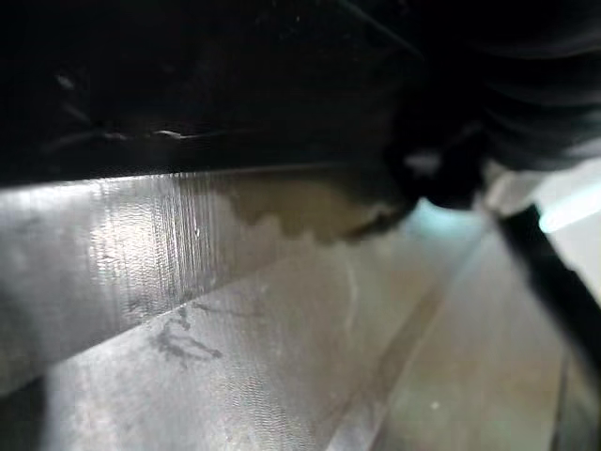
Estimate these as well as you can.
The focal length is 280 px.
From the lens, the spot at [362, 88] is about 63 millimetres away.
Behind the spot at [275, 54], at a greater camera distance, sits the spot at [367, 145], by 27 millimetres.
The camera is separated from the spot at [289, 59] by 50 millimetres.
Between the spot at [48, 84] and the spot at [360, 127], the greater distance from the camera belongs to the spot at [360, 127].
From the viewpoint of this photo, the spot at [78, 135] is 36 millimetres away.
